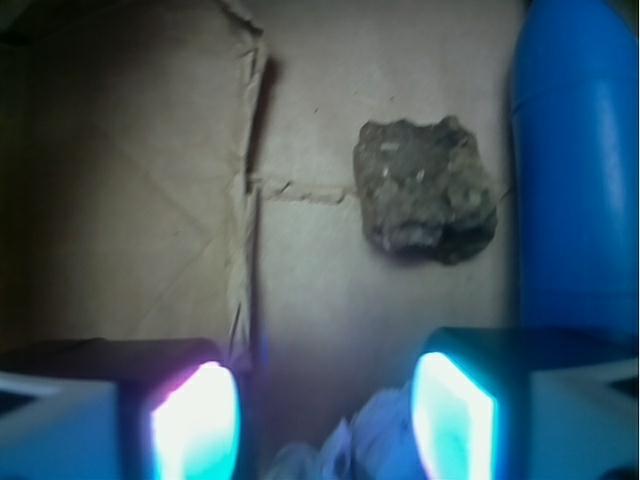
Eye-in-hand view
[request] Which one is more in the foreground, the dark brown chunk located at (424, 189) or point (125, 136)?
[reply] dark brown chunk located at (424, 189)
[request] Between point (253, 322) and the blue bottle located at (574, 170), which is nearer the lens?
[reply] blue bottle located at (574, 170)
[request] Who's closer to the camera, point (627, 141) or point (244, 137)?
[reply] point (627, 141)
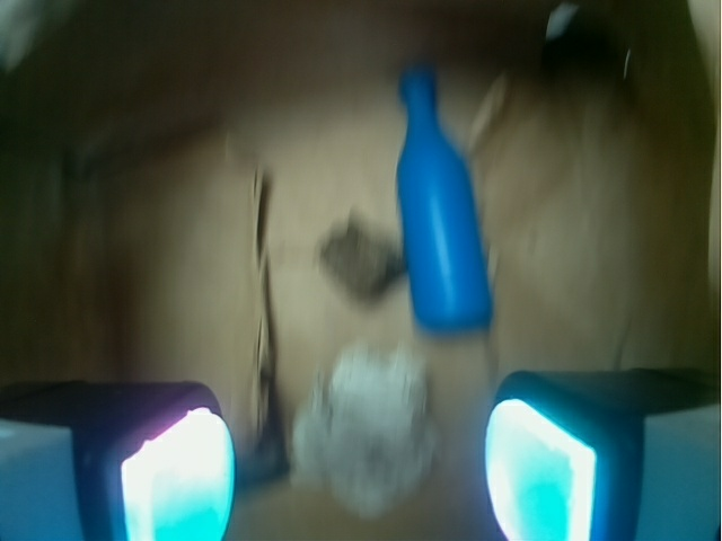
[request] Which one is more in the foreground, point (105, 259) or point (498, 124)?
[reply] point (498, 124)
